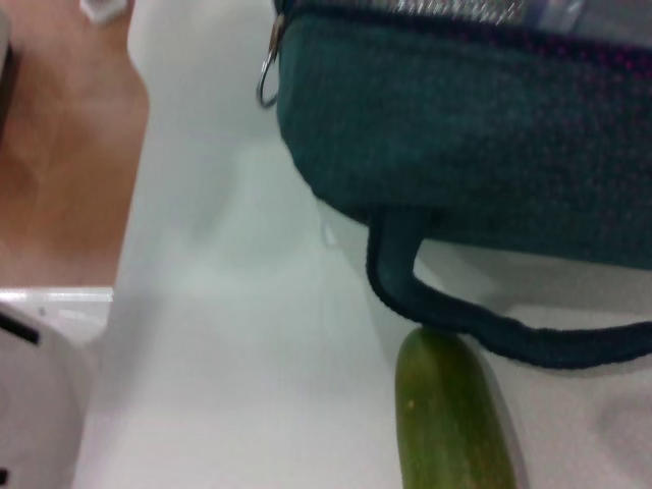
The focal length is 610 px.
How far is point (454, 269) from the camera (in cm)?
31.2
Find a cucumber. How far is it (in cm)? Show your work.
Position in the image: (451, 442)
Endpoints: (397, 416), (493, 405)
Apparent size = sqrt((493 - 397)^2 + (416 - 405)^2) = 97 px
True size ≈ 4.0 cm
Distance = focal length * true size / apparent size = 610 * 4.0 / 97 = 25.2 cm
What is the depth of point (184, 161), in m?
0.367
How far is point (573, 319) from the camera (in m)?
0.296
